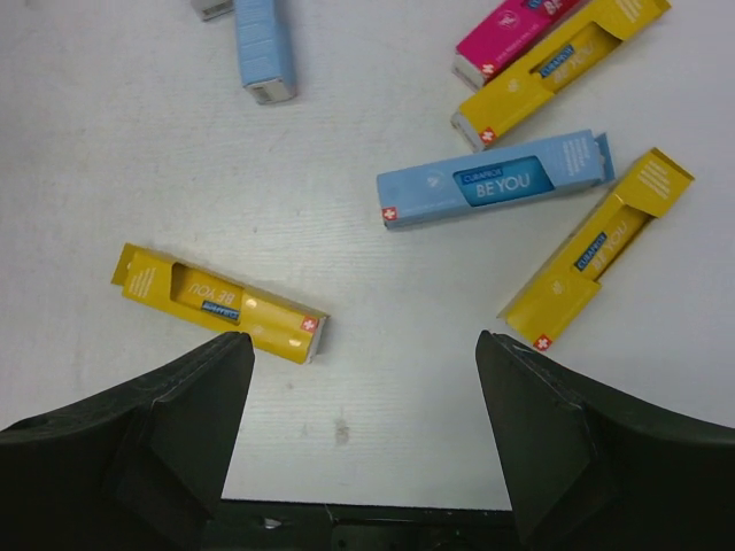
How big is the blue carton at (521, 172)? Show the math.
Physical size ≈ 17.0 cm
Opposite edges: (381, 201), (610, 155)
Size in the image = √((610 − 381)² + (201 − 155)²) = 234 px
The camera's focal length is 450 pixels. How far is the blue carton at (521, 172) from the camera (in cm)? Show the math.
Depth = focal length × physical size ÷ size in the image = 450 × 17.0 ÷ 234 = 32.7 cm
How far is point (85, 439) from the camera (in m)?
0.064
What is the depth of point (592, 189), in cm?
34.8
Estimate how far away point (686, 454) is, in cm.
5.2
